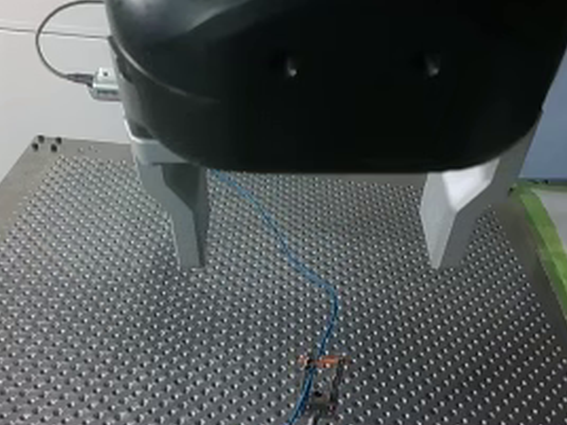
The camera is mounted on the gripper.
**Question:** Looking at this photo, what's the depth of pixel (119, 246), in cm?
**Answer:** 86 centimetres

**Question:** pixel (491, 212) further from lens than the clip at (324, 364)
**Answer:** Yes

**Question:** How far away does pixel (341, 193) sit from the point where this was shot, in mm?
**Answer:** 1037 millimetres

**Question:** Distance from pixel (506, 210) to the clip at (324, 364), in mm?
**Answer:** 639 millimetres

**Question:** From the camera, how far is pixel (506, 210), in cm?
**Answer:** 104 centimetres

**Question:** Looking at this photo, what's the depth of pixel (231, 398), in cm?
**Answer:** 66 centimetres

